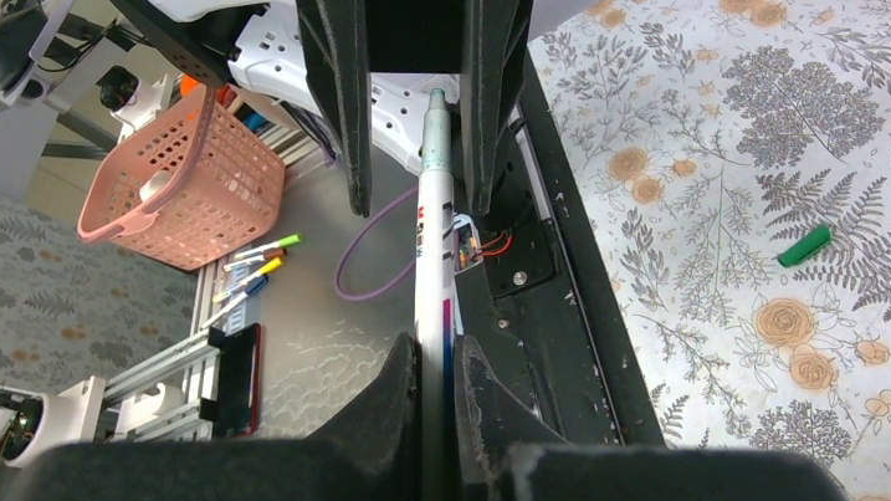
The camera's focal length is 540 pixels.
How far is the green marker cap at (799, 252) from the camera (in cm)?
39.4
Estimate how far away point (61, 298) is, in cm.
187.5
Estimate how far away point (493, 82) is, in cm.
14.7
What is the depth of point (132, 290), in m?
2.120
